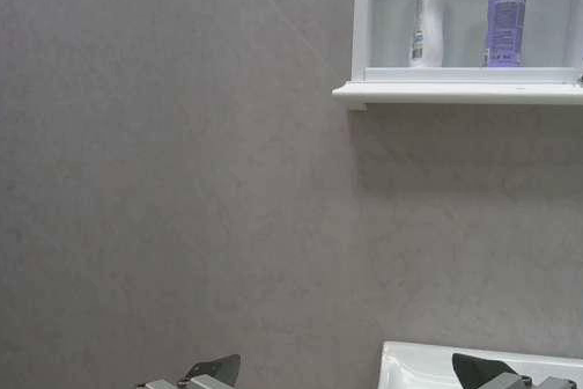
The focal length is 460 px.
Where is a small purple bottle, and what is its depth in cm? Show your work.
Position in the image: (508, 2)
Opposite edges: (488, 19), (523, 22)
Apparent size = sqrt((523 - 488)**2 + (22 - 19)**2) = 35 px
True size ~ 4.1 cm
Depth = focal length * true size / apparent size = 460 * 4.1 / 35 = 53.9 cm
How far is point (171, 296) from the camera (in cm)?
82.6
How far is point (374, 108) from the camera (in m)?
0.69
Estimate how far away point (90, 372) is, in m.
0.90
